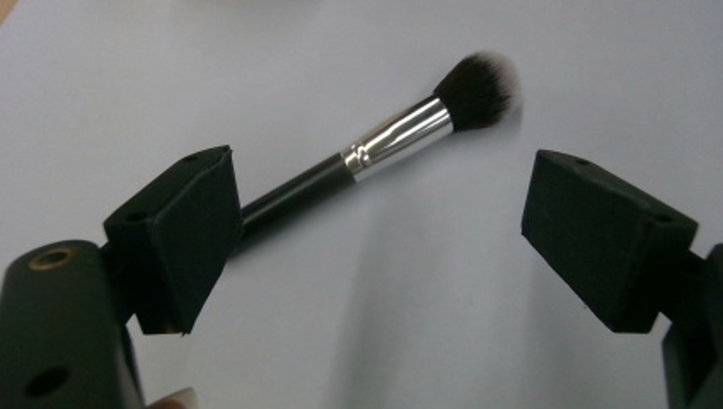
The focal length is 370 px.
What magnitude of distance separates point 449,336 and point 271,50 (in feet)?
0.594

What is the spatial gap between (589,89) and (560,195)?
11.8 centimetres

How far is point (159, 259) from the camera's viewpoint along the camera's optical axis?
0.069 metres

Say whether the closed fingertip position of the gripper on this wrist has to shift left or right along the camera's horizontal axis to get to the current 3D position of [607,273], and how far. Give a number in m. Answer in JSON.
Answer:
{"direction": "right", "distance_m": 0.047}

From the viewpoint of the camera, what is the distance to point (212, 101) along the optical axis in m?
0.212

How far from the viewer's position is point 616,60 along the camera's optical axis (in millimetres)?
179

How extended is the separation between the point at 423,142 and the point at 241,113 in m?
0.105

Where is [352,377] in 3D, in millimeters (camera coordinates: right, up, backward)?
(-4, -71, -152)

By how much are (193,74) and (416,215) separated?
6.30 inches

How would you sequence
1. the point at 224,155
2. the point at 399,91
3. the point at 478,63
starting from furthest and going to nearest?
the point at 399,91 > the point at 478,63 > the point at 224,155

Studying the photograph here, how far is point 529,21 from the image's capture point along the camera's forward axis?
0.638 feet

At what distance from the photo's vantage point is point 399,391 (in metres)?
0.147

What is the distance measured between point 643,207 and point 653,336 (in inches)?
4.03

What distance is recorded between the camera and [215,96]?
21.3 centimetres

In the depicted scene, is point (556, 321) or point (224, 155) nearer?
point (224, 155)

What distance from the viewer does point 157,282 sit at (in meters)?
0.071

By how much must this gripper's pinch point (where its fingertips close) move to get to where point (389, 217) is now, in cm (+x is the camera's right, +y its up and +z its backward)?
(0.8, -1.0, -6.4)

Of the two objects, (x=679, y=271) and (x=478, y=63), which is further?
(x=478, y=63)

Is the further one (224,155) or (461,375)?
(461,375)

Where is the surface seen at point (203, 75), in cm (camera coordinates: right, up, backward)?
(-9.4, 7.7, -21.9)

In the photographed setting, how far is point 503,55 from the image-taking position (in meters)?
0.190

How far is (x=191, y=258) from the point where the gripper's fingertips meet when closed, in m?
0.053

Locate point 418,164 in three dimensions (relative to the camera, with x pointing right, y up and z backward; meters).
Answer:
(0.027, 0.019, -0.178)

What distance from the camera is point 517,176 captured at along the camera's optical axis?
16.8cm

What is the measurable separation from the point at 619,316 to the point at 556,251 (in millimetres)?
21

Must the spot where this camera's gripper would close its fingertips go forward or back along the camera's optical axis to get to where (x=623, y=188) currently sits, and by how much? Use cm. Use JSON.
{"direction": "back", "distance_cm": 3.2}

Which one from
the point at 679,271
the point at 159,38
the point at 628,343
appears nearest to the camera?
the point at 679,271
